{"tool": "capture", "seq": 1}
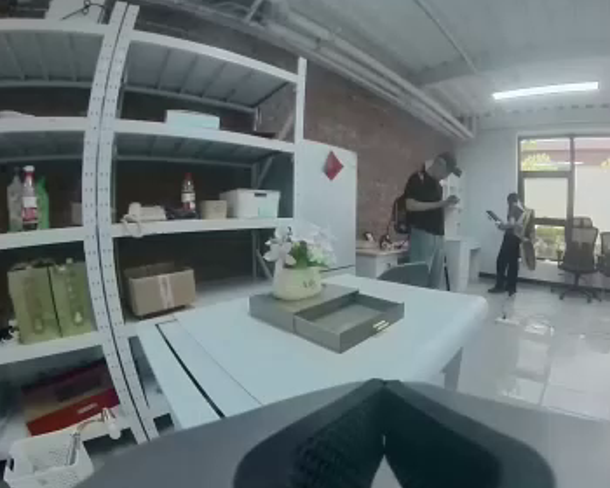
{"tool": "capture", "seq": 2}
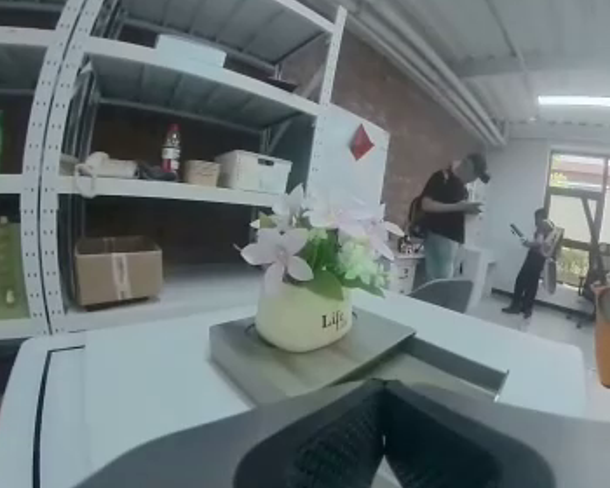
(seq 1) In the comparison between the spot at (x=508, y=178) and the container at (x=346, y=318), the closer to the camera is the container at (x=346, y=318).
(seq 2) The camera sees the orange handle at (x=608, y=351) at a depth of 0.10 m.
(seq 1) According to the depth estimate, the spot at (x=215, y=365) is 0.46 m from the camera.
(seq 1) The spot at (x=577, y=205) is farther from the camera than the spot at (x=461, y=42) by 0.76 m.
